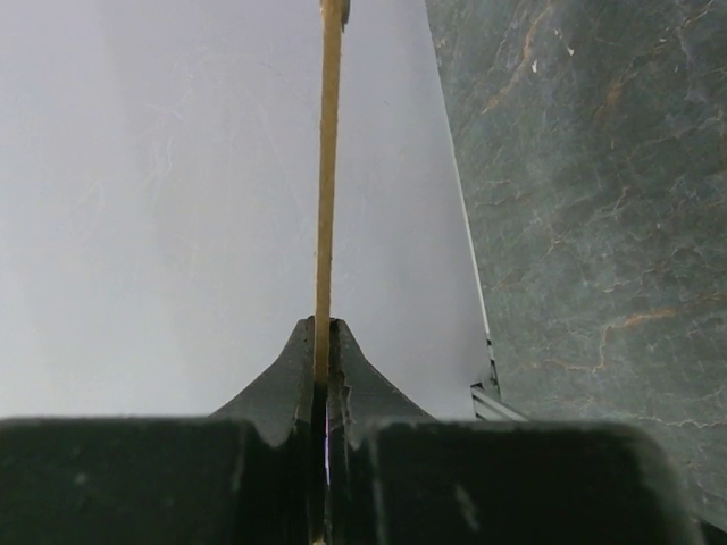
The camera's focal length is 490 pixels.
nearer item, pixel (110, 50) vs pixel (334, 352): pixel (334, 352)
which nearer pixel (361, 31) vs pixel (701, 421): pixel (701, 421)
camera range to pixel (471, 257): 29.4 inches
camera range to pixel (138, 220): 24.4 inches
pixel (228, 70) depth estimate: 25.1 inches
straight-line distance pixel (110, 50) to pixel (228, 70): 5.8 inches
